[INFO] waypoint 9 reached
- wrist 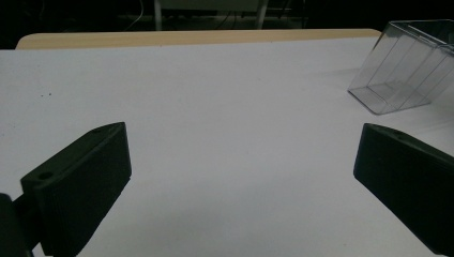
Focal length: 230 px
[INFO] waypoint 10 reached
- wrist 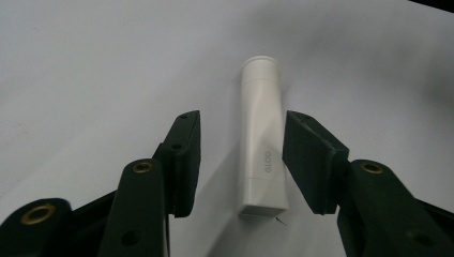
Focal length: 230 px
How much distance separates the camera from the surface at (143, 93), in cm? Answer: 15 cm
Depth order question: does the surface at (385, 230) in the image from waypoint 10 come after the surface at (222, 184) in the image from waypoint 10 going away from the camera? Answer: no
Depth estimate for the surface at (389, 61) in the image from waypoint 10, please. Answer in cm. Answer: 20 cm
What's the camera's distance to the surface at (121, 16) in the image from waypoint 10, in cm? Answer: 20 cm
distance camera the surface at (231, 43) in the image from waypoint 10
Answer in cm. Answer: 19 cm
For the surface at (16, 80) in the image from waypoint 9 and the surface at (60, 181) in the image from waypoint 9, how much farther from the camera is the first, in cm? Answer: 21 cm
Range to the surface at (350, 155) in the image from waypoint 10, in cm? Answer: 14 cm
